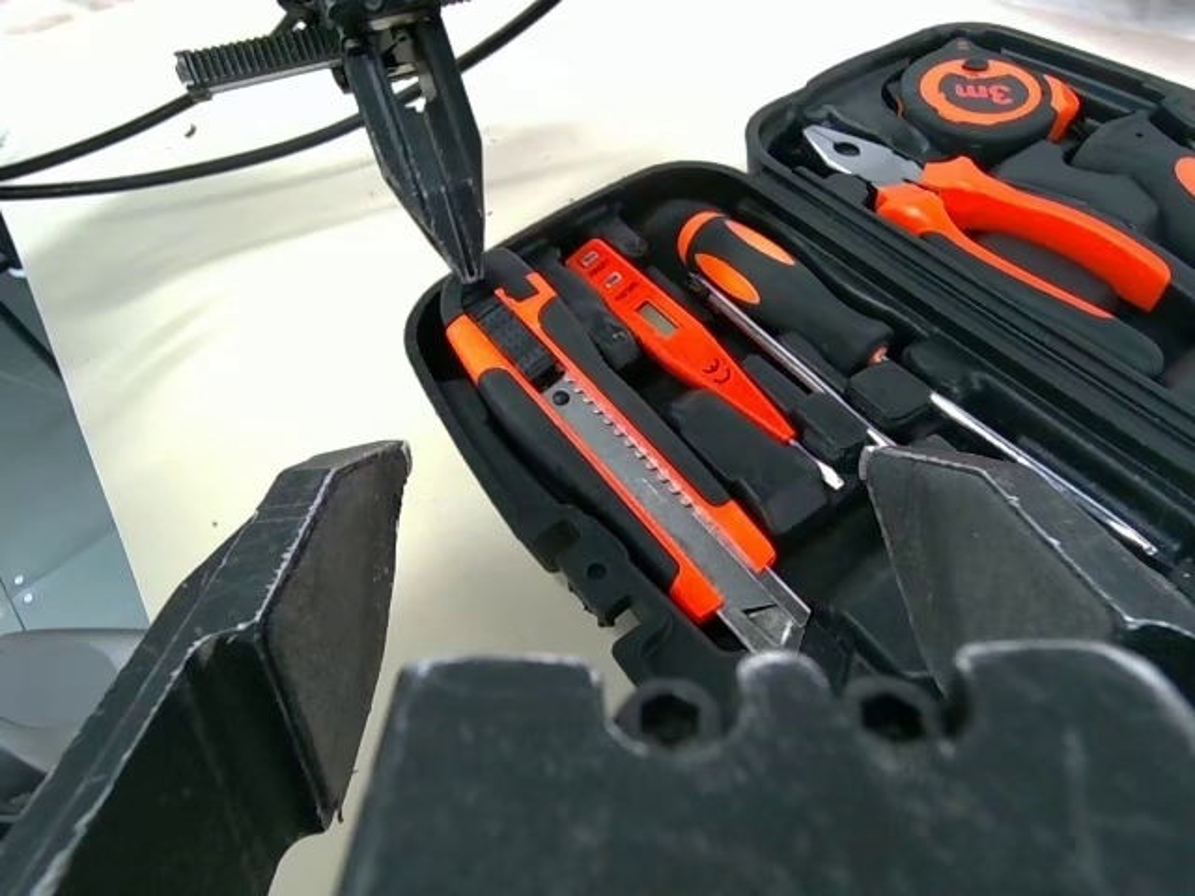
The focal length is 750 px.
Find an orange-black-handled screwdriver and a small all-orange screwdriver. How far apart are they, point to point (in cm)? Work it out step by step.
Orange-black-handled screwdriver: pixel (757, 271), depth ≈ 24.0 cm
Small all-orange screwdriver: pixel (654, 316), depth ≈ 23.7 cm
Difference across the image ≈ 3.7 cm
Depth difference = 24.0 - 23.7 = 0.3 cm
Distance = √(difference across the image² + depth difference²) = √(3.7² + 0.3²) = 3.7 cm
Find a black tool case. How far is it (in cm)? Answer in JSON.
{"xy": [1106, 424], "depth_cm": 19.1}
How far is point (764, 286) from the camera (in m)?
0.238
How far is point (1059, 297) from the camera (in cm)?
21.3
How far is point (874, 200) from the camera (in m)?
0.261
